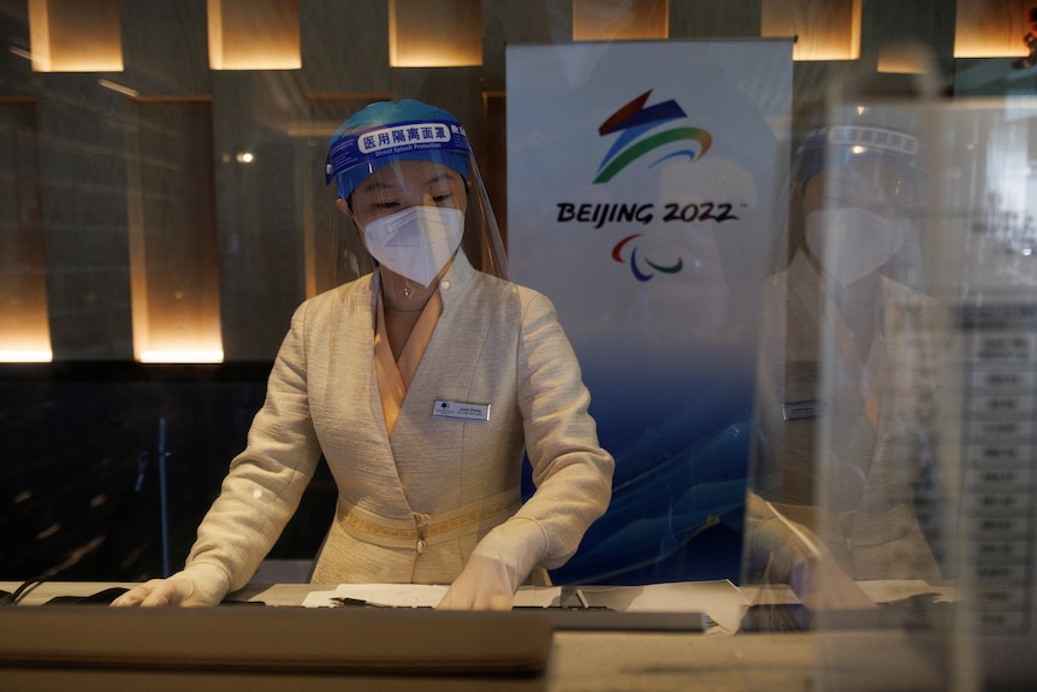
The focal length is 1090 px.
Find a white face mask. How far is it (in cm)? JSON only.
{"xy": [415, 241], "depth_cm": 155.9}
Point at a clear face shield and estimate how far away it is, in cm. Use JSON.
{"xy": [413, 206], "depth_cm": 154.0}
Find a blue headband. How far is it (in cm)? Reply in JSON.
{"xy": [395, 142], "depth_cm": 152.8}
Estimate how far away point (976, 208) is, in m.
0.820
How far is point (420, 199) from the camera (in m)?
1.543
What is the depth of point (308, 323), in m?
1.623
